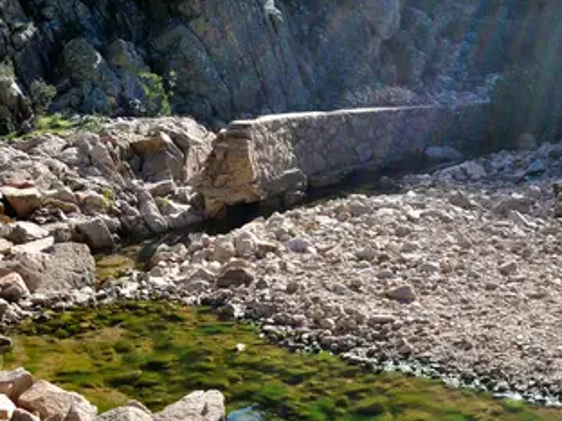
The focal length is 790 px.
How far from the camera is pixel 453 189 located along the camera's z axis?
2241 centimetres

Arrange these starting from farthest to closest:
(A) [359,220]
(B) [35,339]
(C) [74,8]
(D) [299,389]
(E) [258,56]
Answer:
(E) [258,56] → (C) [74,8] → (A) [359,220] → (B) [35,339] → (D) [299,389]

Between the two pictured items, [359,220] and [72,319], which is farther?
[359,220]

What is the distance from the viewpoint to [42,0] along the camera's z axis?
30.1 metres

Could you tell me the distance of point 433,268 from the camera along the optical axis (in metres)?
14.4

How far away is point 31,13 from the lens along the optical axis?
97.5 feet

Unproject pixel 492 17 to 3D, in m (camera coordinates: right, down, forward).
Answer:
(14.61, -13.33, 54.25)

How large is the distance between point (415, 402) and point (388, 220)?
8.70 meters

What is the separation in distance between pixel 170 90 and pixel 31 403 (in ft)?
79.1

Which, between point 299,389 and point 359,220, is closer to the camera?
point 299,389

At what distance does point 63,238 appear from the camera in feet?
58.7

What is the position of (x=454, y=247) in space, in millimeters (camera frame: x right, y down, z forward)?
(3534, 751, 15803)

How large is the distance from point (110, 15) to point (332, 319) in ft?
78.3

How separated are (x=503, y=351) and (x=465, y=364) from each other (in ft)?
2.07

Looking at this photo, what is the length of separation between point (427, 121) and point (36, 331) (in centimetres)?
2365

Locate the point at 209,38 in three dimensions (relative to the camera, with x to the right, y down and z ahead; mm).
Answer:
(-3065, -7460, 34885)

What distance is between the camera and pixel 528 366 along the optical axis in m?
10.4

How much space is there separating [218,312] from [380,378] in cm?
426

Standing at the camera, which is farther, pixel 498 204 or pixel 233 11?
pixel 233 11

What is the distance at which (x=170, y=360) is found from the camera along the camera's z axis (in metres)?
11.9

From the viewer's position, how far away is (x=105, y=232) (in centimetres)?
1883

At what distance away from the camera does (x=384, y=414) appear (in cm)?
966

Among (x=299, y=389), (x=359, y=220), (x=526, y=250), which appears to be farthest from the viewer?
(x=359, y=220)
